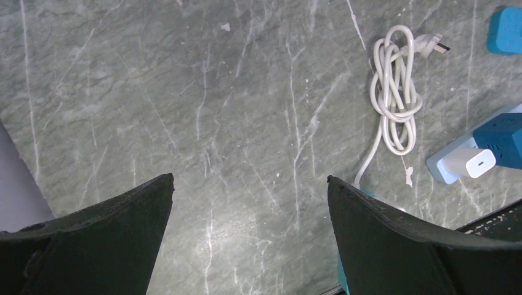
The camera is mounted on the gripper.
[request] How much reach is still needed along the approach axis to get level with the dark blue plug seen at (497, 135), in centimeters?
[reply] 16.5 centimeters
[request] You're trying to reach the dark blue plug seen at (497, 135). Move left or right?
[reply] right
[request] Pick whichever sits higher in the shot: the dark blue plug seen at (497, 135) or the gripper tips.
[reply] the dark blue plug seen at (497, 135)
